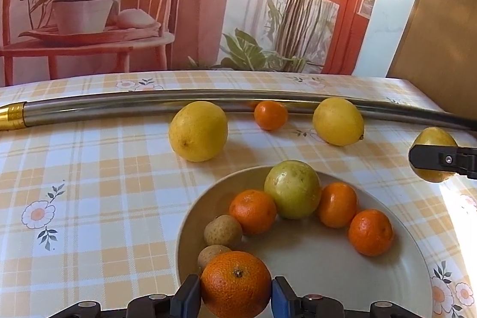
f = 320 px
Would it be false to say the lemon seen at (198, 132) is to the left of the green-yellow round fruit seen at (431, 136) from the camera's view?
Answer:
No.
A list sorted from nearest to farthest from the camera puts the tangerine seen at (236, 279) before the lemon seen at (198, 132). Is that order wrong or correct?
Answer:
Correct.
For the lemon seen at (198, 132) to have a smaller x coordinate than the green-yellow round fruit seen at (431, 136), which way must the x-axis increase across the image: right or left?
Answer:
Right.
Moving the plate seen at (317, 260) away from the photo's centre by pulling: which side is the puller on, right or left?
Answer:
Right.
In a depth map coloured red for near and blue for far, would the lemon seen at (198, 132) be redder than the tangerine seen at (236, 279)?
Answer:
No.
